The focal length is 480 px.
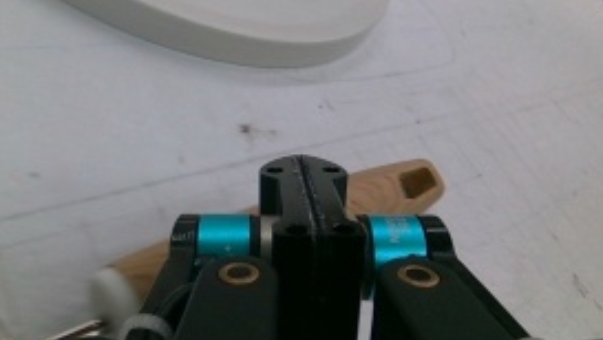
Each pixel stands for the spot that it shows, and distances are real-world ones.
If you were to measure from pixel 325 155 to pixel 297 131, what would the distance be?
0.013 metres

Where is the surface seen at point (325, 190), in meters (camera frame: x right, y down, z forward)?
(0.004, 0.004, 0.087)

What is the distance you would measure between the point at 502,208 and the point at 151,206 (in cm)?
14.5

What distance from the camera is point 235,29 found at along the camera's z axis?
0.530 feet

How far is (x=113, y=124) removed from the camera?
0.416ft

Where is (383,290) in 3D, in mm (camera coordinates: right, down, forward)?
(11, 17, 69)

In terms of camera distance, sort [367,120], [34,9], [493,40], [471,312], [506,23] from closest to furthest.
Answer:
[471,312] → [34,9] → [367,120] → [493,40] → [506,23]

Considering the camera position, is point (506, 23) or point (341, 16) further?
point (506, 23)

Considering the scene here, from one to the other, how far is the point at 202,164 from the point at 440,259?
0.076m

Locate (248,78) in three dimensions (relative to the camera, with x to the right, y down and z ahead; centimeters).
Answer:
(-1.9, -3.2, 16.8)

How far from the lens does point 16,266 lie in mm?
94

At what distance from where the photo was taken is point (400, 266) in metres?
0.073

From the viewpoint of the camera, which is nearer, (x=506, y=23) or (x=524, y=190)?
(x=524, y=190)

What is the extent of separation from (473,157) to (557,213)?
1.83 inches

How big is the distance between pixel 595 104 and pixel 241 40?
0.861 feet

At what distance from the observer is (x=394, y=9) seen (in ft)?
0.853

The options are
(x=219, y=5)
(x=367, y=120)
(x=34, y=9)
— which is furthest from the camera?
(x=367, y=120)

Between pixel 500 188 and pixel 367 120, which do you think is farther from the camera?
pixel 500 188

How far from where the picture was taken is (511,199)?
20.9 centimetres

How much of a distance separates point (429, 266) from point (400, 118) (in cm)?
13.5

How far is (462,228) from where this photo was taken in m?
0.181

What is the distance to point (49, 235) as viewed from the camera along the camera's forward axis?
10.1 centimetres

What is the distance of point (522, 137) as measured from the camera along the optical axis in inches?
9.75
